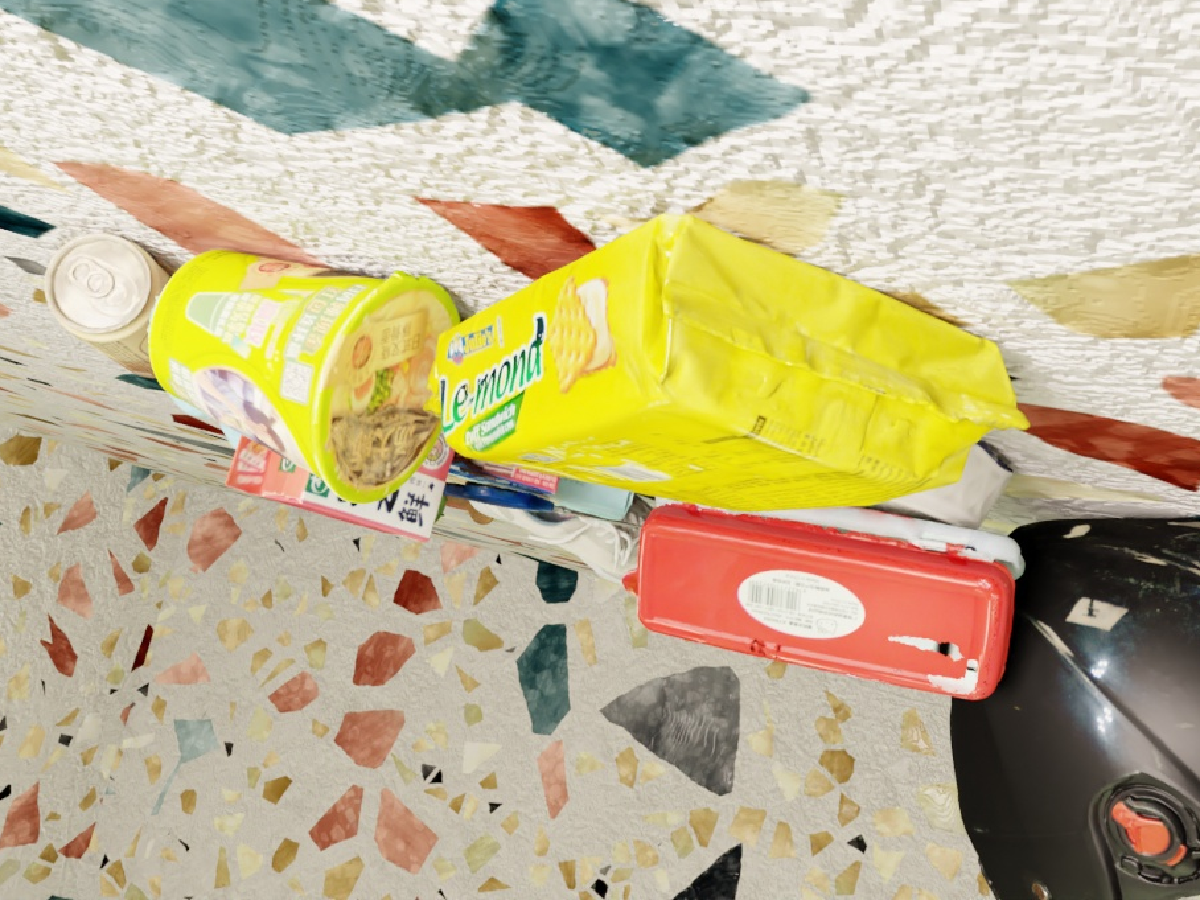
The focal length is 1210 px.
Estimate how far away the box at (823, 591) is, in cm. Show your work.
Opposite edges: (640, 544), (1011, 625)
Real size across the line of sight ≈ 21.2 cm
Size in the image = √((1011 - 640)² + (625 - 544)²) = 380 px
Distance = focal length × real size / size in the image = 1210 × 21.2 / 380 = 67.5 cm
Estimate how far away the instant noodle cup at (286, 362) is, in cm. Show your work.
Opposite edges: (148, 342), (434, 394)
Real size across the line of sight ≈ 14.2 cm
Size in the image = √((434 - 148)² + (394 - 342)²) = 291 px
Distance = focal length × real size / size in the image = 1210 × 14.2 / 291 = 59.0 cm
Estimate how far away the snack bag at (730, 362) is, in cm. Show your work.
Opposite edges: (477, 312), (1024, 427)
Real size across the line of sight ≈ 23.7 cm
Size in the image = √((1024 - 477)² + (427 - 312)²) = 559 px
Distance = focal length × real size / size in the image = 1210 × 23.7 / 559 = 51.3 cm
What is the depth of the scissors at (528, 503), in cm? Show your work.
Opposite edges: (444, 494), (634, 502)
Real size across the line of sight ≈ 13.9 cm
Size in the image = √((634 - 444)² + (502 - 494)²) = 190 px
Distance = focal length × real size / size in the image = 1210 × 13.9 / 190 = 88.5 cm
